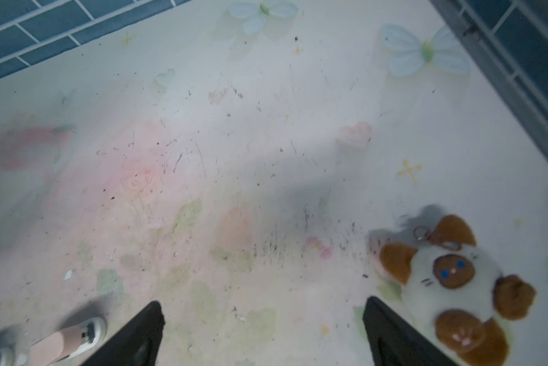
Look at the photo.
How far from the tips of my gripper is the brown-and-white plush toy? ~164 millimetres
